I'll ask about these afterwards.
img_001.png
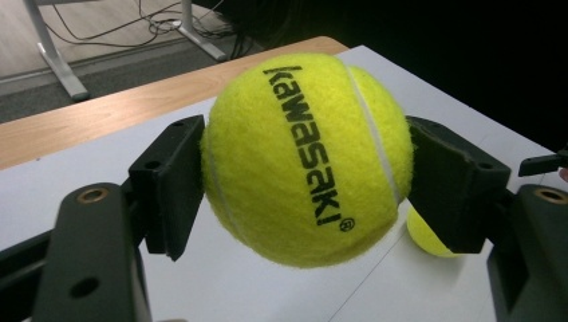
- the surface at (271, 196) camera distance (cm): 6.1
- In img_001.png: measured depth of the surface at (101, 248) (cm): 5.5
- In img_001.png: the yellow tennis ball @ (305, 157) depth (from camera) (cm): 5.9
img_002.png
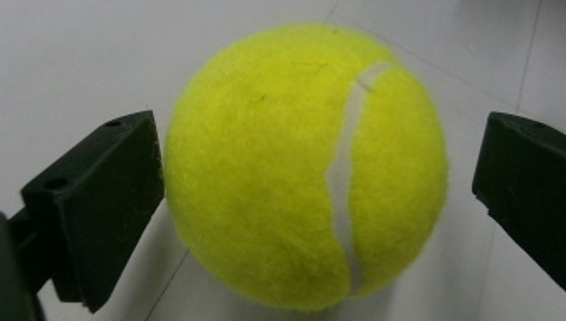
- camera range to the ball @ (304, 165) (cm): 5.9
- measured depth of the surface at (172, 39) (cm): 14.1
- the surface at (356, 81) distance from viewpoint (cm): 6.4
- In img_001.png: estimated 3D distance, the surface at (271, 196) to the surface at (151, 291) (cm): 21.9
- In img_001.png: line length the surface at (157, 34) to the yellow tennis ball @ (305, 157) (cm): 226.2
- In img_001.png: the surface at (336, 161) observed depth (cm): 6.0
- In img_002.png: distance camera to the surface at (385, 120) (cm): 6.4
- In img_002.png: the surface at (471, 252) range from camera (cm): 12.6
